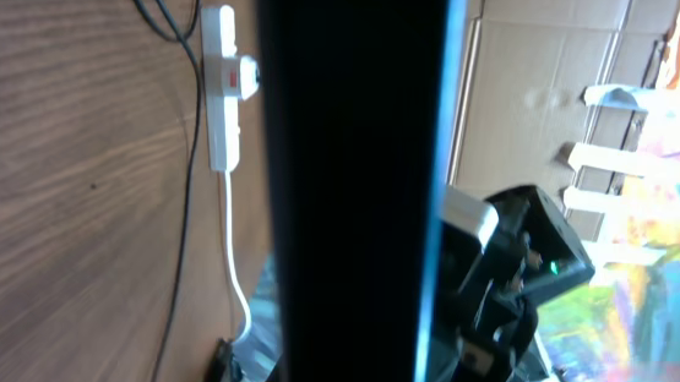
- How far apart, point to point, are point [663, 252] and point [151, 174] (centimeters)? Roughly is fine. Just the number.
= 126
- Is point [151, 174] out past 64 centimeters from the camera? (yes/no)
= no
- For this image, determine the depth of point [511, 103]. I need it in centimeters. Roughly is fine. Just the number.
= 90
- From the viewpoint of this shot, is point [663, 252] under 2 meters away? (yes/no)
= yes
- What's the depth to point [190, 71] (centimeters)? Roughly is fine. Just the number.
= 45
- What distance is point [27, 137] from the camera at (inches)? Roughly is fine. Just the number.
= 9
